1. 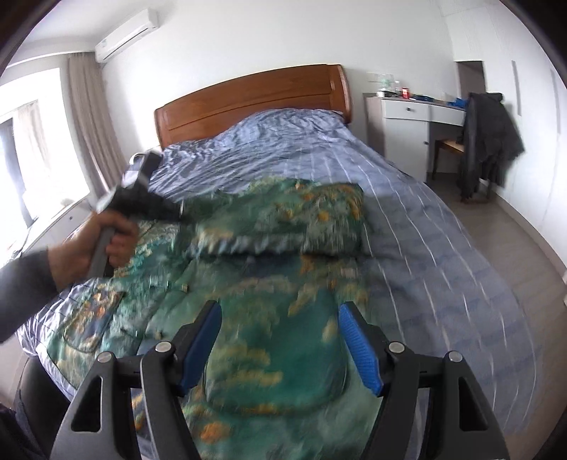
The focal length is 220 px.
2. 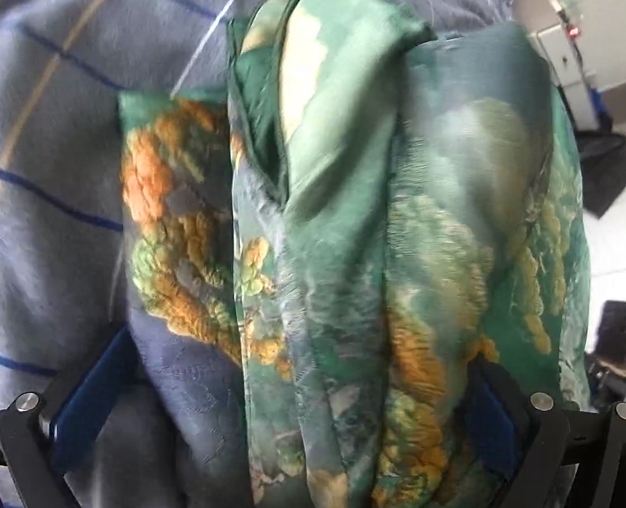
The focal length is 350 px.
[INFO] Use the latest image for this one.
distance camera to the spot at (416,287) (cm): 8.4
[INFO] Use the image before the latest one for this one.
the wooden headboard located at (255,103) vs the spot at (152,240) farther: wooden headboard located at (255,103)
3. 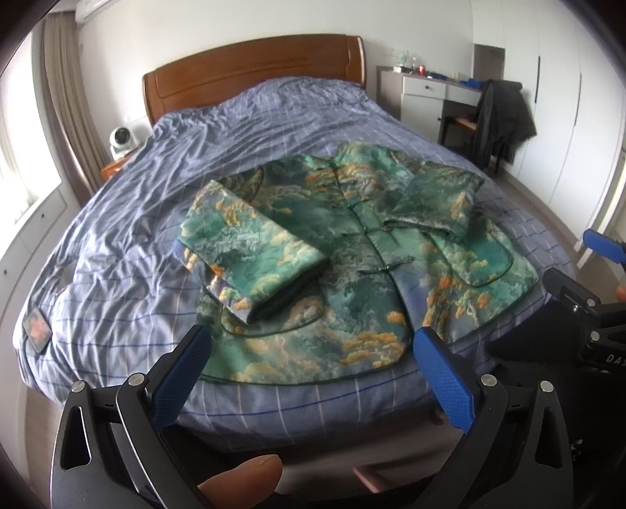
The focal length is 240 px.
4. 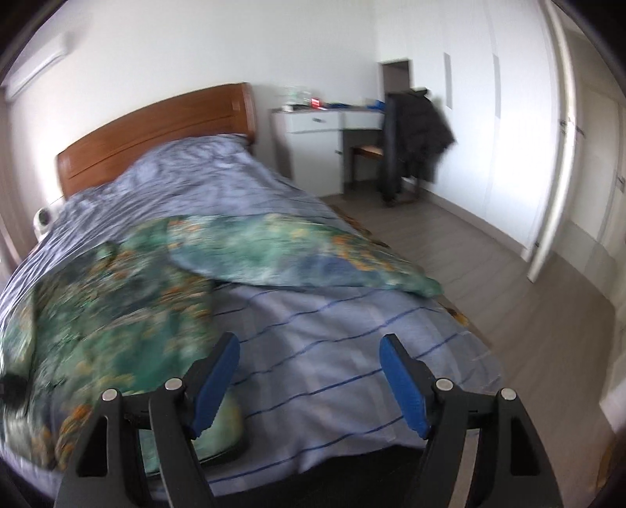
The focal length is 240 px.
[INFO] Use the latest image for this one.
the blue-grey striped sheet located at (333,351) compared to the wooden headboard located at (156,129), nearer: blue-grey striped sheet
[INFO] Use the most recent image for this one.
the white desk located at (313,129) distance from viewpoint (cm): 153.6
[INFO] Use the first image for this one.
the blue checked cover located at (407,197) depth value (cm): 41.1
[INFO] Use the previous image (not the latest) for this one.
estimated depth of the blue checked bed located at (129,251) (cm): 43.9
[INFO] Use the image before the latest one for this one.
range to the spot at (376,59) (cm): 155.1
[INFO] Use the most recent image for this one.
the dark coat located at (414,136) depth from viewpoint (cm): 141.4
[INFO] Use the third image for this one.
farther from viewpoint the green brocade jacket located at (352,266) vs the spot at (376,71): spot at (376,71)
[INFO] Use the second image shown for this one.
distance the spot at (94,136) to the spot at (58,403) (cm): 7.2
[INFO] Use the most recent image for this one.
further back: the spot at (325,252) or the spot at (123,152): spot at (123,152)
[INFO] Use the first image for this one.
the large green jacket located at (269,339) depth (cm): 20.1
